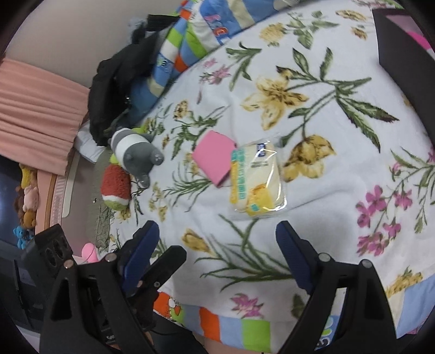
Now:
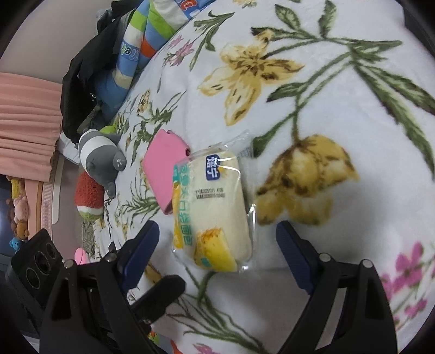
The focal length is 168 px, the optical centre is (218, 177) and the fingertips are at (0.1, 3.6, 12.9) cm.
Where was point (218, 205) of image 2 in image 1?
[264, 170]
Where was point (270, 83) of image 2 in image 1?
[290, 107]
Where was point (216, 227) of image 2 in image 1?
[263, 183]
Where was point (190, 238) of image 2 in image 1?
[244, 194]
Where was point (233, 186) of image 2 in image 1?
[272, 160]
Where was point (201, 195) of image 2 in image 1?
[254, 165]
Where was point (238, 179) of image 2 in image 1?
[275, 157]
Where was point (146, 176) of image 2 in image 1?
[195, 164]
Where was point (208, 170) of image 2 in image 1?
[259, 151]
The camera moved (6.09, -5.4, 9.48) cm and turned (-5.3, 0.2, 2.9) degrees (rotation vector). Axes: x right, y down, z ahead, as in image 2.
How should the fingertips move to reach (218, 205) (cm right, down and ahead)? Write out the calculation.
In image 1: (264, 170)
Lens distortion: small
Without the rotation = (264, 170) rotated by (5.3, -0.2, -2.9) degrees = (263, 152)
Disparity in y = 152 − 205 = -53 px
Pixels from centre = 152 − 177 = -25 px
Depth = (focal length × move down − pixels from centre × move ahead) / disparity = (168 × (-5.4) − (-25) × 9.48) / (-53) = (-907.2 − (-237)) / (-53) = -670.2 / (-53) = 12.6 cm
Right of the camera = (x − centre x) × depth / focal length = (218 − 218) × 12.6 / 168 = 0.0 cm
Down from the camera = (y − centre y) × depth / focal length = (205 − 177) × 12.6 / 168 = 2.1 cm
Offset = (right, down, depth) − fingertips = (0.0, 2.1, 12.6) − (0.1, 3.6, 12.9) = (-0.1, -1.5, -0.3) cm
Between the fingers? maybe
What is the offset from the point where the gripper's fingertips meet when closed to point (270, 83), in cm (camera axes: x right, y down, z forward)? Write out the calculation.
In image 1: (290, 107)
Lens distortion: too large to triangulate
Depth by eye ≈ 12.9 cm
Right of the camera ≈ 4.7 cm
Down from the camera ≈ -8.4 cm
Offset = (right, down, depth) − fingertips = (4.7, -8.4, 12.9) − (0.1, 3.6, 12.9) = (4.6, -12.0, 0.0) cm
Between the fingers? no
